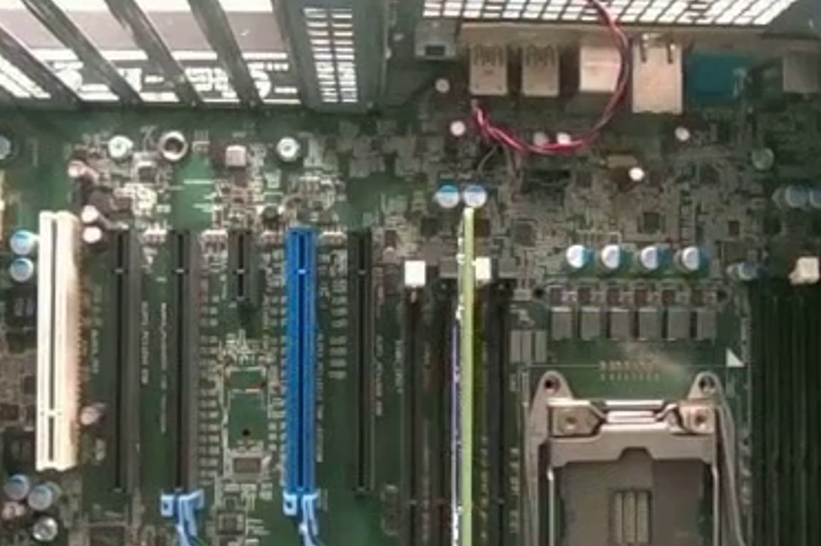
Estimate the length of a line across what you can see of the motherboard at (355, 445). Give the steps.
Physical size ≈ 26.6 cm
Edge pixels: (6, 456), (769, 432)
Size in pixels = √((769 − 6)² + (456 − 432)²) = 763 px
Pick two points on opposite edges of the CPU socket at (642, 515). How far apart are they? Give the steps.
Physical size ≈ 7.1 cm
Edge pixels: (523, 519), (722, 513)
Size in pixels = √((722 − 523)² + (519 − 513)²) = 199 px
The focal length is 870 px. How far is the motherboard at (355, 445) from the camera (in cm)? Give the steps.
Depth = focal length × physical size / size in pixels = 870 × 26.6 / 763 = 30.3 cm
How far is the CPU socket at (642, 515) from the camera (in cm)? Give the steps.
Depth = focal length × physical size / size in pixels = 870 × 7.1 / 199 = 31.0 cm
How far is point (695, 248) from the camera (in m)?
0.306
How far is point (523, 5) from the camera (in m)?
0.264
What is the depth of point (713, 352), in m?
0.313
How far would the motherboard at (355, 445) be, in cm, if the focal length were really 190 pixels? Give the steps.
Depth = focal length × physical size / size in pixels = 190 × 26.6 / 763 = 6.6 cm
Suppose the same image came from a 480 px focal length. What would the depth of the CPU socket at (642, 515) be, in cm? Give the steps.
Depth = focal length × physical size / size in pixels = 480 × 7.1 / 199 = 17.1 cm
